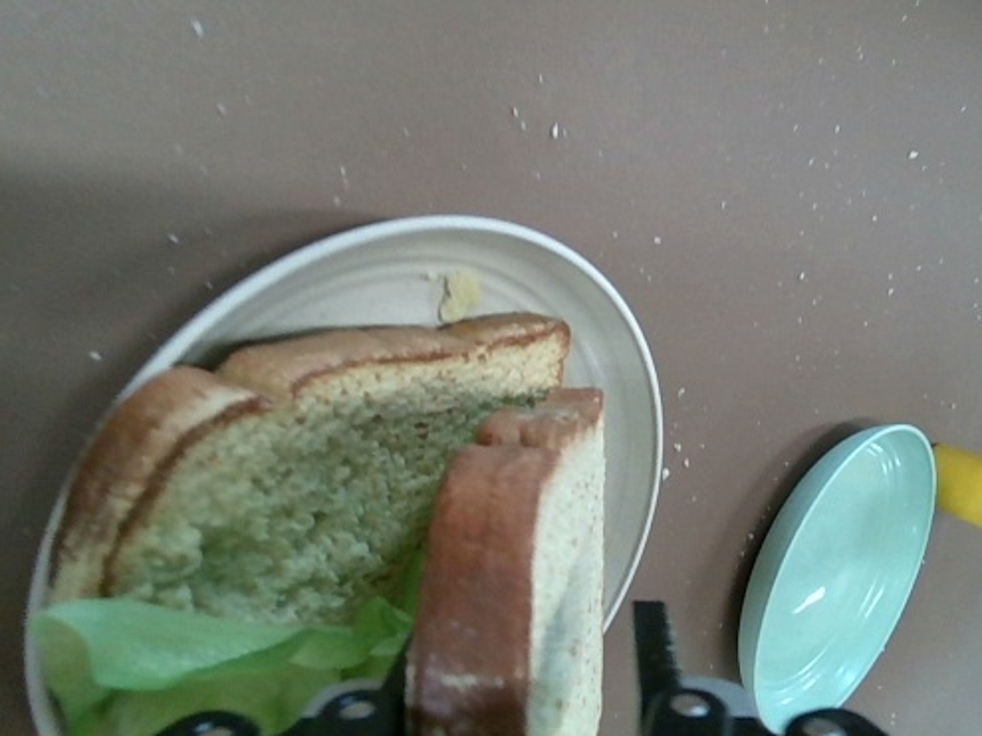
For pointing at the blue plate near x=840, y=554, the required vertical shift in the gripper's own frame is down.
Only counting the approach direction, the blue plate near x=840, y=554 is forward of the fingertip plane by 32 cm.
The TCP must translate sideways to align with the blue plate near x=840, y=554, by 17 cm right.
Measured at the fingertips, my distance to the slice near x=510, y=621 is 5 cm.
